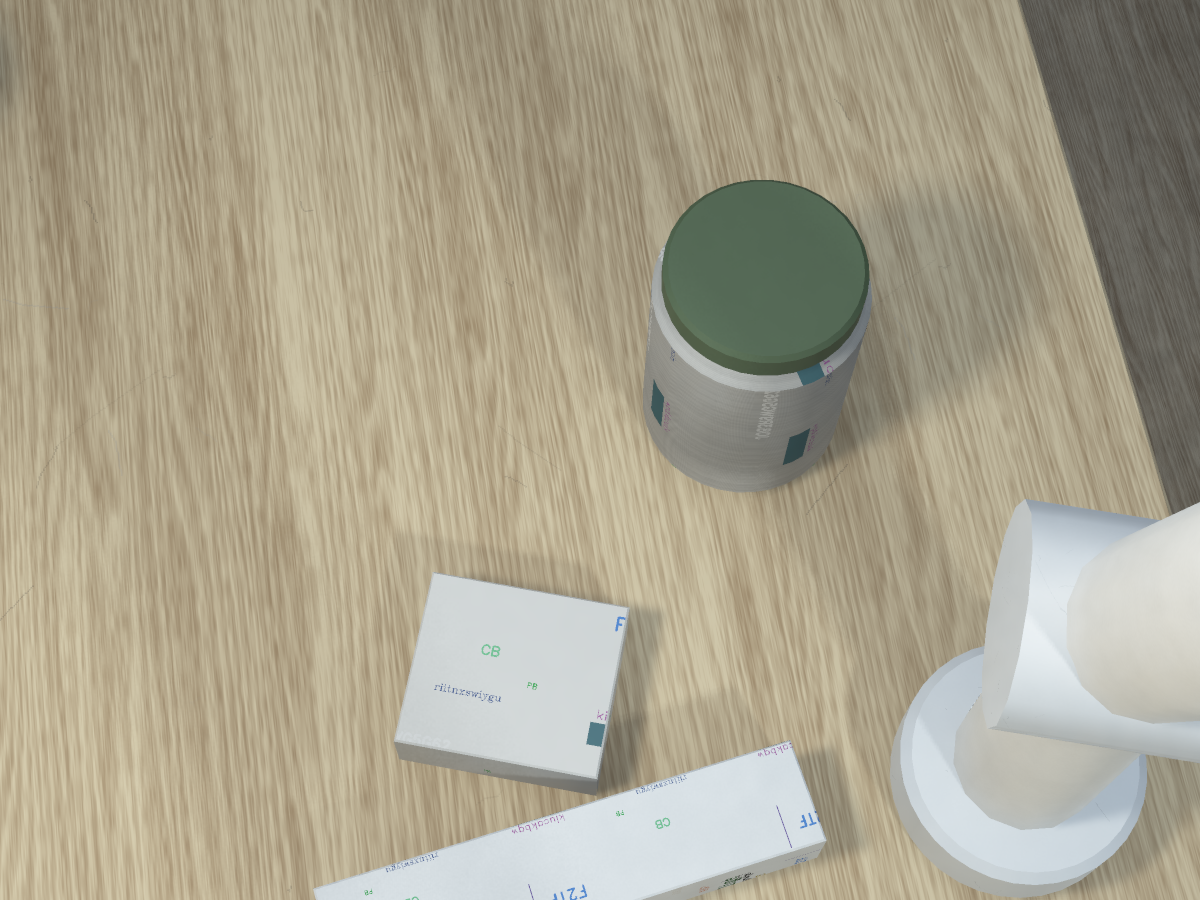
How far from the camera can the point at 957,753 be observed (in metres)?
0.77

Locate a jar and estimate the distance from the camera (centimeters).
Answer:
(753,334), 74.2 centimeters

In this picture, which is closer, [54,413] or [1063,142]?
[54,413]

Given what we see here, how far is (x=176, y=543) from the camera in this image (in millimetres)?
844

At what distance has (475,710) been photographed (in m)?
0.79

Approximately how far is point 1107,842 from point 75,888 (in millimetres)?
403

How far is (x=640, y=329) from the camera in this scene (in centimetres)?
88.7

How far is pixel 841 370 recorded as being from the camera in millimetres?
768

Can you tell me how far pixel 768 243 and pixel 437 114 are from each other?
0.23 meters

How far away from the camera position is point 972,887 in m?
0.79

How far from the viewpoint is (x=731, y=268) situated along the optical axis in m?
0.75

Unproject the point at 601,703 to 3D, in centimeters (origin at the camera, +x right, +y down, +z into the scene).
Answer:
(0.1, 10.0, 78.9)

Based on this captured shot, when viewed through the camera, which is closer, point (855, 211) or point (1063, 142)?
point (855, 211)

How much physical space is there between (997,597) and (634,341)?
0.27m

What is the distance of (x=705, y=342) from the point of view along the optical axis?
2.437 feet

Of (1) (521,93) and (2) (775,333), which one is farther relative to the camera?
(1) (521,93)

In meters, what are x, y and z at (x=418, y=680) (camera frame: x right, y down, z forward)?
(-0.072, 0.092, 0.791)

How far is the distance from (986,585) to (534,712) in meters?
0.20
